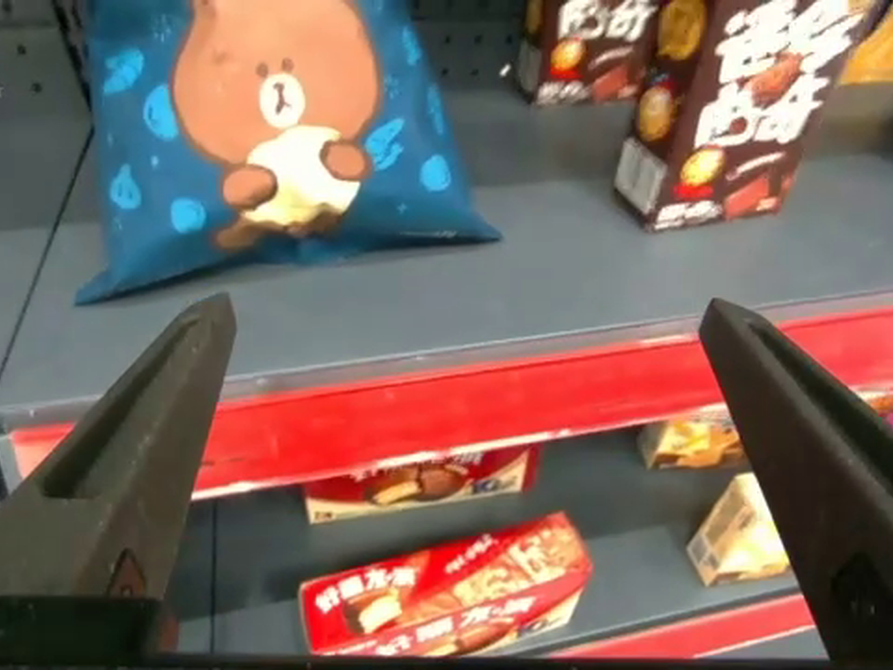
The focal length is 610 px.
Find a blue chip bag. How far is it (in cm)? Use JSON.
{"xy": [279, 160], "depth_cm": 25.5}
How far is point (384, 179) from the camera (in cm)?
27.1
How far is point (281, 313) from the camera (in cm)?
28.1
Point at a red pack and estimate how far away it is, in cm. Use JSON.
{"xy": [458, 477], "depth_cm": 65.2}
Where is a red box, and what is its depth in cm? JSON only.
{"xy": [445, 602], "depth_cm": 49.0}
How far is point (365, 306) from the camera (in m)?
0.29
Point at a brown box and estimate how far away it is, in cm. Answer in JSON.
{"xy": [748, 62], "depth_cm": 28.2}
